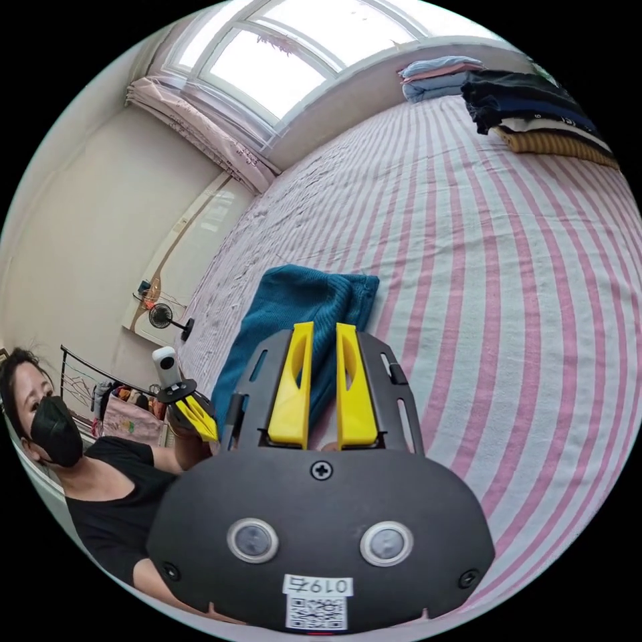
Give the depth of pixel (433, 265) relative to the camera. Measure in meters. Format: JSON

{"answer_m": 0.237}

i need the depth for pixel (453, 296)
Measure in meters. Format: JSON

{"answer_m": 0.200}

How far is pixel (453, 296) away from pixel (433, 265), in meters? Format: JSON

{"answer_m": 0.062}

What's the depth to pixel (279, 169), in meters? Format: JSON

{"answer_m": 2.067}

If I'm looking through this camera, how far away is pixel (272, 169), in meters? Format: JSON

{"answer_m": 2.052}

Which is closer to where the photo was taken from, pixel (232, 256) or pixel (245, 252)? Format: JSON

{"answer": "pixel (245, 252)"}

distance camera pixel (186, 403)
Measure in meters. Format: JSON

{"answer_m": 0.314}

